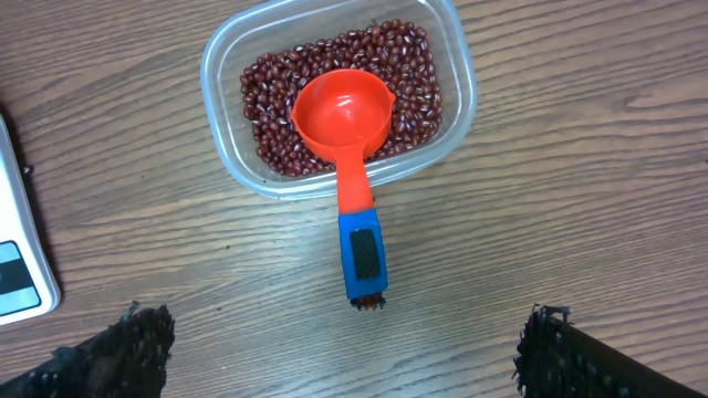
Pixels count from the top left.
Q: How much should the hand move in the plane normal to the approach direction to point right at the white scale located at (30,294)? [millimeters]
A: Aligning the claw with the white scale located at (30,294) in the tool frame takes 252 millimeters to the left and 114 millimeters down.
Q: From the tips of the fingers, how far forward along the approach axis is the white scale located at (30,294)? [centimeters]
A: Ignoring sideways offset, the white scale located at (30,294) is ahead of the fingertips along the gripper's axis by 14.8 centimeters.
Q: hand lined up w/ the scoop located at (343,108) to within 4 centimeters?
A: yes
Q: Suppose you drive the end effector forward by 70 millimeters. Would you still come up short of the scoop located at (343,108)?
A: yes
